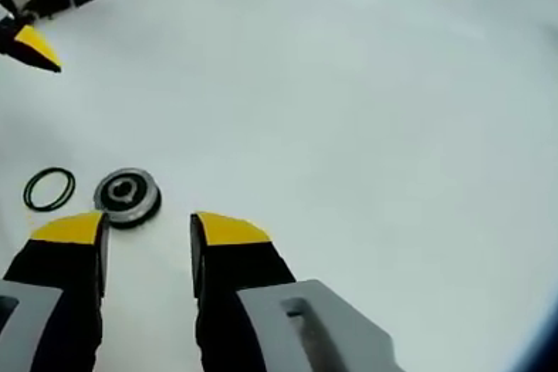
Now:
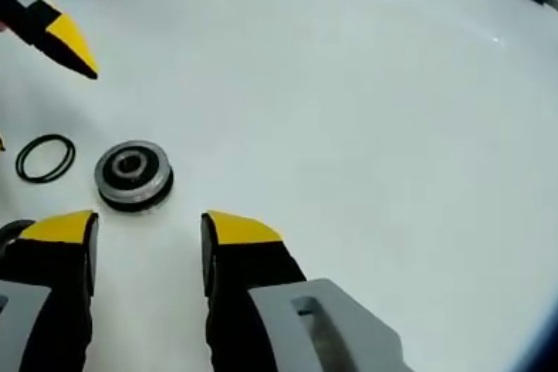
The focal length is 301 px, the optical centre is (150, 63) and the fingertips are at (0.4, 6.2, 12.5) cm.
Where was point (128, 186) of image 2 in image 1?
[122, 208]
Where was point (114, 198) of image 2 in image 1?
[111, 218]
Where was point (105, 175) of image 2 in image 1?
[103, 199]
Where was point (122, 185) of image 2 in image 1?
[117, 207]
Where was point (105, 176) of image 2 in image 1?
[103, 200]
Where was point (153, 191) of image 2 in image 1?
[144, 209]
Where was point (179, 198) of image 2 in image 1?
[167, 216]
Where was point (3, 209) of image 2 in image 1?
[16, 236]
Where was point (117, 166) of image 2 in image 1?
[112, 192]
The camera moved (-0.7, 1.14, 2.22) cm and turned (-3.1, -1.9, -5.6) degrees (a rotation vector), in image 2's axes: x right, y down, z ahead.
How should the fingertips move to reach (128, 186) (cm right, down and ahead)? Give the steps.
Match in image 1: (122, 208)
Lens distortion: too large to triangulate
Depth by eye: about 14.5 cm
Right of the camera: about -1.1 cm
Down from the camera: about 6.3 cm
From the fingertips = (right, down, depth) - fingertips = (-1.1, 6.3, 14.5) - (0.4, 6.2, 12.5) = (-1.5, 0.1, 2.0) cm
Would closing now pinch that exact spot? no
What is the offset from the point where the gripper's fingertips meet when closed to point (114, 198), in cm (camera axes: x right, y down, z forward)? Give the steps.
Match in image 1: (111, 218)
Lens distortion: too large to triangulate
Depth by eye: about 14.5 cm
Right of the camera: about -1.9 cm
Down from the camera: about 7.0 cm
From the fingertips = (right, down, depth) - fingertips = (-1.9, 7.0, 14.5) - (0.4, 6.2, 12.5) = (-2.3, 0.8, 2.0) cm
Would closing now pinch that exact spot? no
